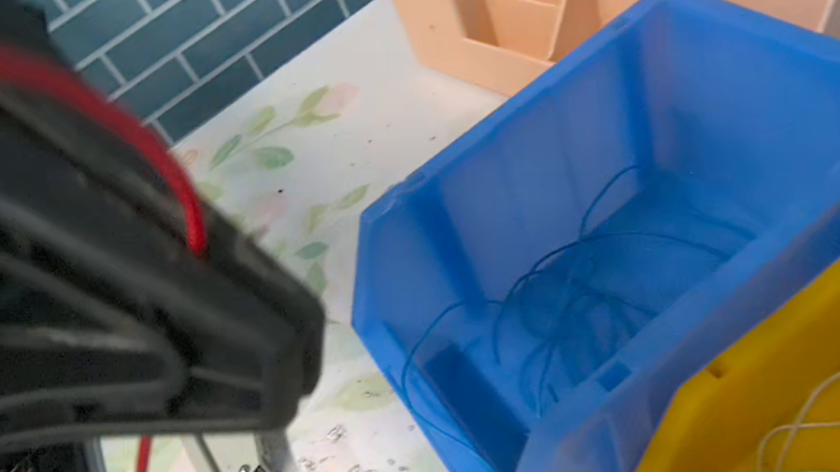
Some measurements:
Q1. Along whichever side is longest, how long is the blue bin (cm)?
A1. 24.1 cm

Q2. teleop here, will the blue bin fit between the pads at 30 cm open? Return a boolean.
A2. true

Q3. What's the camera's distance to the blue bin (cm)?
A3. 39.3 cm

